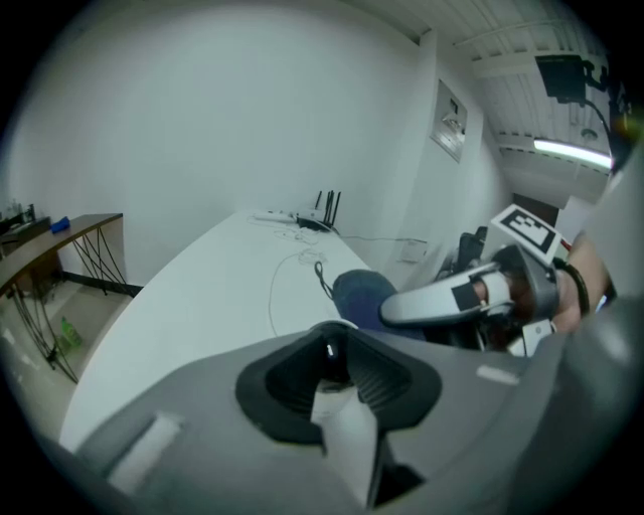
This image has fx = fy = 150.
further back: the point at column 356, row 314 or the point at column 423, row 226 = The point at column 423, row 226
depth at the point at column 435, row 249 = 129.8 cm
distance camera to the point at column 279, row 279 = 35.0 cm
